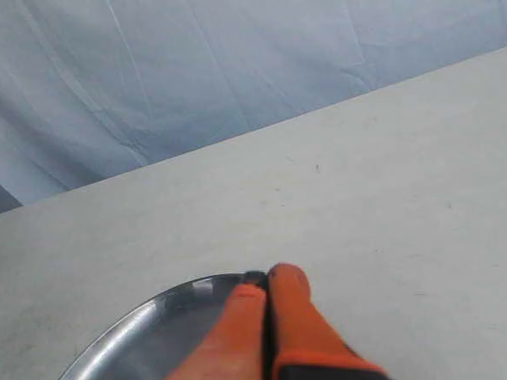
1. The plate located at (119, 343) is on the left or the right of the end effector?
left
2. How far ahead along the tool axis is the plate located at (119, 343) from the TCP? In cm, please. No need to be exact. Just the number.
23
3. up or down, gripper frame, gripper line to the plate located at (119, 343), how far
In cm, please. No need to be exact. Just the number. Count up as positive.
-21
